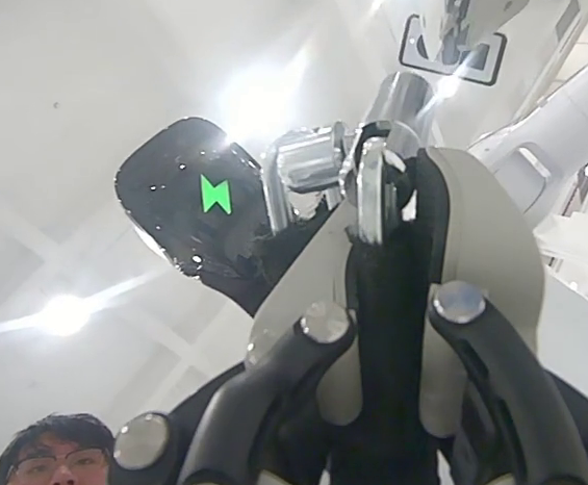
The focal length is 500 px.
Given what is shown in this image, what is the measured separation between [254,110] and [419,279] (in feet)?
14.009

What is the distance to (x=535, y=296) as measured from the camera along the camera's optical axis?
0.089 meters

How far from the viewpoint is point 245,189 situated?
61.2cm

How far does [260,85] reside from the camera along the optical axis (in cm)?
414.9

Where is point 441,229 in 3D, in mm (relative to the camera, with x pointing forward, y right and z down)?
(97, 30, -2)

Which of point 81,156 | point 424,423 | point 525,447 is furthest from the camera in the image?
point 81,156

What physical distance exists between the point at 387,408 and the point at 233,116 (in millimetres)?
4225

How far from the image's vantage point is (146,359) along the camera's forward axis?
15.397ft

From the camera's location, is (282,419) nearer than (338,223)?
Yes

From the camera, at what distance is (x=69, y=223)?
3969 millimetres

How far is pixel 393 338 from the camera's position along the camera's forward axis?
100 millimetres

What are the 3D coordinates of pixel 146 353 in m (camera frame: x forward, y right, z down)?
(4.673, -1.251, 0.962)

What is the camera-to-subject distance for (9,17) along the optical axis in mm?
3233

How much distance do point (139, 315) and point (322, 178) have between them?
4.533m

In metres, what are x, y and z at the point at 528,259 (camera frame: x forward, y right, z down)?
(0.090, 0.045, 0.004)

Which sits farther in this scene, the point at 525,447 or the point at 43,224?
the point at 43,224

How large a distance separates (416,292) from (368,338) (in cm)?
1.3

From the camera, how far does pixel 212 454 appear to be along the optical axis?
72mm

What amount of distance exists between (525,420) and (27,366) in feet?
15.805

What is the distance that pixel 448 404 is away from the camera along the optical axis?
0.293 ft

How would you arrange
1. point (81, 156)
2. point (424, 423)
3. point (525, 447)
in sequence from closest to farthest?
point (525, 447) → point (424, 423) → point (81, 156)

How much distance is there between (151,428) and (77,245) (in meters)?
4.276

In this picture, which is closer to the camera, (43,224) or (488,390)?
(488,390)
